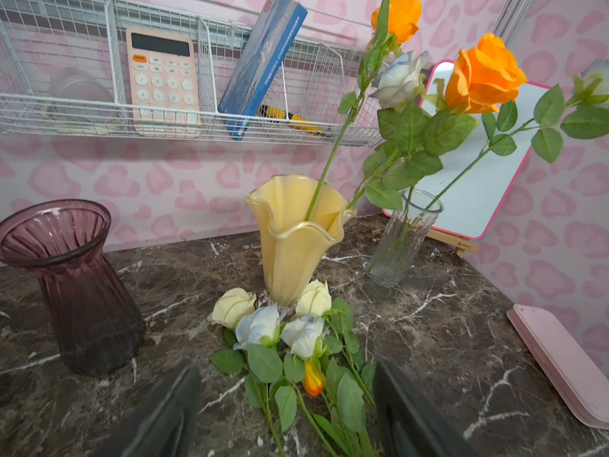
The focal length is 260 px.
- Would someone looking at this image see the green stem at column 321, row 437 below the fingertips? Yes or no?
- yes
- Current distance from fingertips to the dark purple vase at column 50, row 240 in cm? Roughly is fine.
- 33 cm
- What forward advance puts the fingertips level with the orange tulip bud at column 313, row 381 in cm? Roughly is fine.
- 17 cm
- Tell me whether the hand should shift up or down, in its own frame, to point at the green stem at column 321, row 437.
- down
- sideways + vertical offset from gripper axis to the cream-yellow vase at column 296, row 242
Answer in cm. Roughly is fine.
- right: 1 cm, down: 7 cm
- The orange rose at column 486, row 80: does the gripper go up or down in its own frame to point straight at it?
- up
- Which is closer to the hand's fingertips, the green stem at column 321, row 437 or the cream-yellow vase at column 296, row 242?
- the cream-yellow vase
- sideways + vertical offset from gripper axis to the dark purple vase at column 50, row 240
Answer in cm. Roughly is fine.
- left: 26 cm, down: 5 cm
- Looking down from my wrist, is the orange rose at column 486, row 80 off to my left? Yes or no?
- no
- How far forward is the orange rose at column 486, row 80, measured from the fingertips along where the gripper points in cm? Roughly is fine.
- 20 cm
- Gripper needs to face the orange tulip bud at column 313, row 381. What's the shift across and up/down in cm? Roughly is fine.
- right: 4 cm, down: 26 cm
